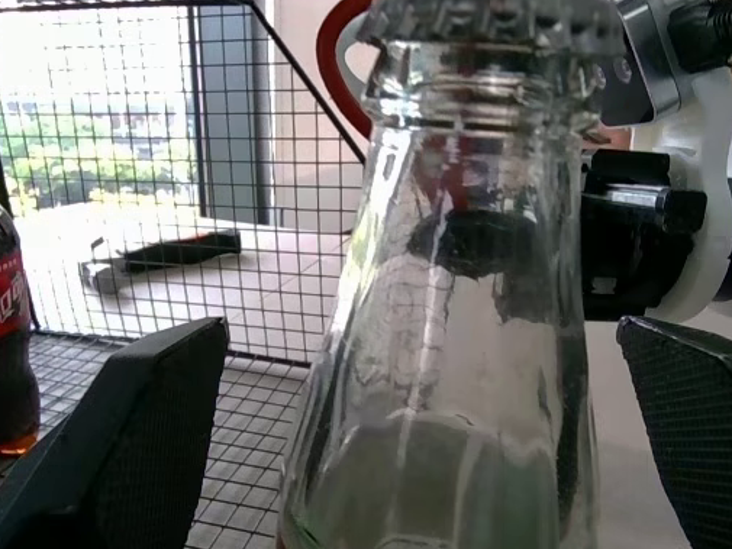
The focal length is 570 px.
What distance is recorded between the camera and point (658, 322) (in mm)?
93

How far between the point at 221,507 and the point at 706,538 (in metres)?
0.198

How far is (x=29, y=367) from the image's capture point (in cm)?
25.8

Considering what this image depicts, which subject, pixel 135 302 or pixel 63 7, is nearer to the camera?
pixel 63 7

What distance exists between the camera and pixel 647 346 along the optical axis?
90 millimetres

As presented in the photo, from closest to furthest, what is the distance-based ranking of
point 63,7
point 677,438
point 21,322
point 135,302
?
1. point 677,438
2. point 21,322
3. point 63,7
4. point 135,302

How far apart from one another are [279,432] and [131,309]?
202 millimetres

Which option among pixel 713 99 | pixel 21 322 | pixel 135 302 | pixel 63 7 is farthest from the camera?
pixel 135 302

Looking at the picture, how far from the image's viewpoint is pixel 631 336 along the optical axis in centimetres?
9.6

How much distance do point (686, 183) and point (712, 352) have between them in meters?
0.115

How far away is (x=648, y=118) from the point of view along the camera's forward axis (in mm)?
169

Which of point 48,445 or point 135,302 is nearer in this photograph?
point 48,445

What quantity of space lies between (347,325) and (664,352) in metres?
0.048

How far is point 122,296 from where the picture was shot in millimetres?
455

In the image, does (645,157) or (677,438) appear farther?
(645,157)

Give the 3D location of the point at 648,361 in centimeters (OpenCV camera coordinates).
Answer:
(4.5, 1.4, 8.9)

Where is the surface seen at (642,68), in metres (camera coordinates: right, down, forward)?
(0.078, -0.058, 0.163)

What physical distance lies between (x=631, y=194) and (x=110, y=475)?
15.5cm

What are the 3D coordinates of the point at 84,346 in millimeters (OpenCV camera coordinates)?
(-179, 46, 366)

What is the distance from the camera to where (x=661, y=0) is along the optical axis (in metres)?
0.159

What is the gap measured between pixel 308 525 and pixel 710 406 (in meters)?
0.055

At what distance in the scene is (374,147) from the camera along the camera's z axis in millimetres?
83

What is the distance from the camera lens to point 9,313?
234mm
